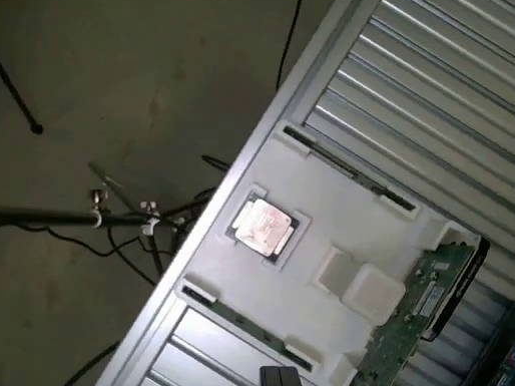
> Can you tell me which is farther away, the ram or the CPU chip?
The CPU chip
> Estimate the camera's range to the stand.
365mm
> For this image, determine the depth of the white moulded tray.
369mm
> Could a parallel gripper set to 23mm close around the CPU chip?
No
